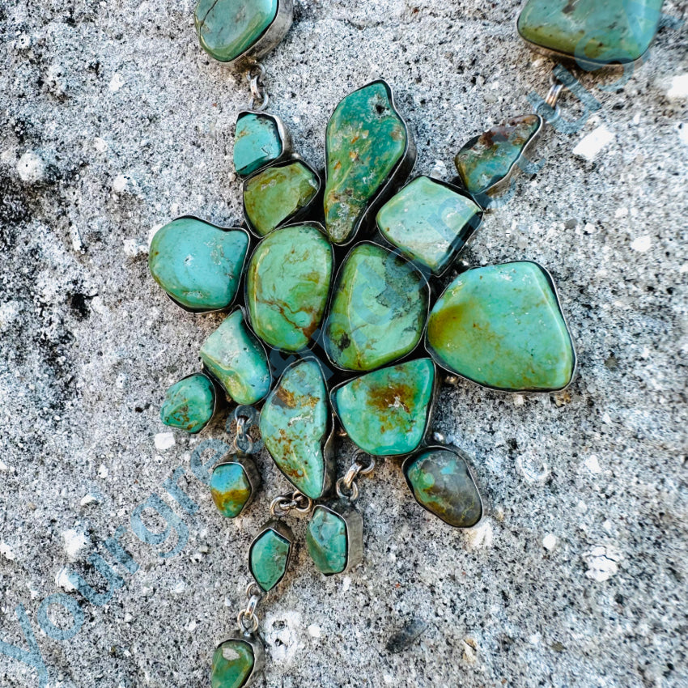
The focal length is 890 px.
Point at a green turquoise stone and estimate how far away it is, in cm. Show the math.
Position in the image: (360, 155)
Edges: (336, 243), (381, 81)
Span in the image = √((381 − 336)² + (243 − 81)²) = 168 px
Physical span ≈ 3.3 cm
Depth = focal length × physical span / span in the image = 890 × 3.3 / 168 = 17.5 cm
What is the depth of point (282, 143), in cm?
18.5
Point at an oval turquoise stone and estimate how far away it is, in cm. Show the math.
Position in the image: (503, 329)
Edges: (437, 300), (575, 362)
Span in the image = √((575 − 437)² + (362 − 300)²) = 151 px
Physical span ≈ 2.8 cm
Depth = focal length × physical span / span in the image = 890 × 2.8 / 151 = 16.5 cm
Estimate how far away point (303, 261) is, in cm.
17.6
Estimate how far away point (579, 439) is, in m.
0.17
